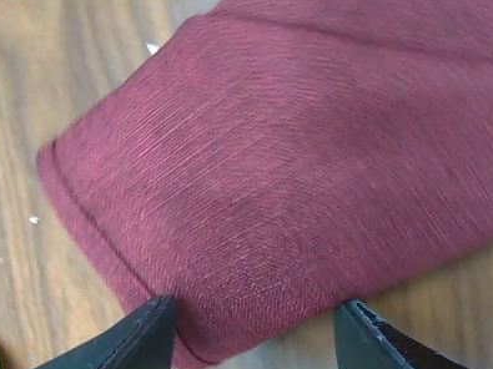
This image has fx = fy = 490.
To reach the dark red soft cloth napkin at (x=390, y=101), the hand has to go right.
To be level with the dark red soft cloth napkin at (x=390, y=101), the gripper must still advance 25 millimeters.
